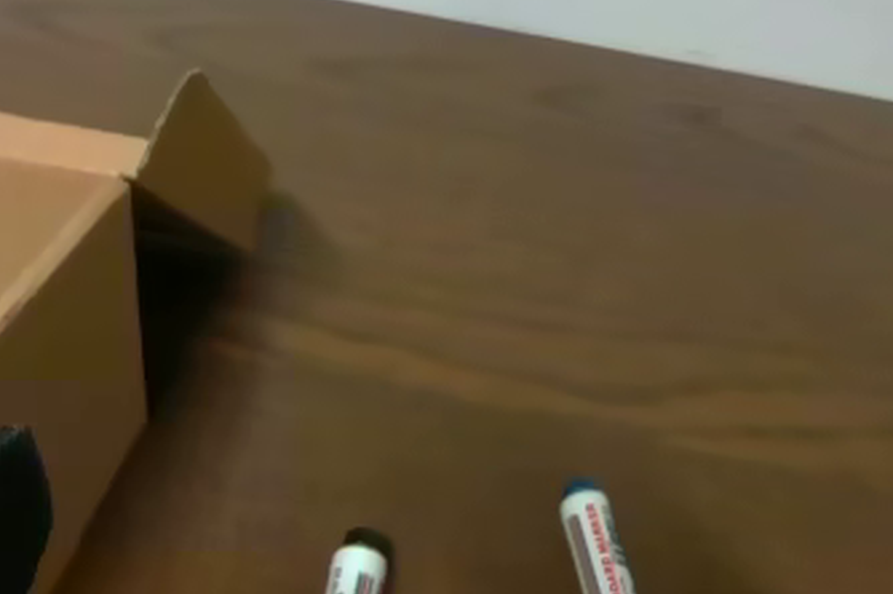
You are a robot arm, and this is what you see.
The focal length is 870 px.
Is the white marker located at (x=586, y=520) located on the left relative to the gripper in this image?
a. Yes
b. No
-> b.
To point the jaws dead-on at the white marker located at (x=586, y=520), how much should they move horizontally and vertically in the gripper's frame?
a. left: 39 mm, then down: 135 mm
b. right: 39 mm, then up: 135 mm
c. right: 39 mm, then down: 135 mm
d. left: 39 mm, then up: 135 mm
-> c.
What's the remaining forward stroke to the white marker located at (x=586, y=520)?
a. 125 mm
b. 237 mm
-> a.
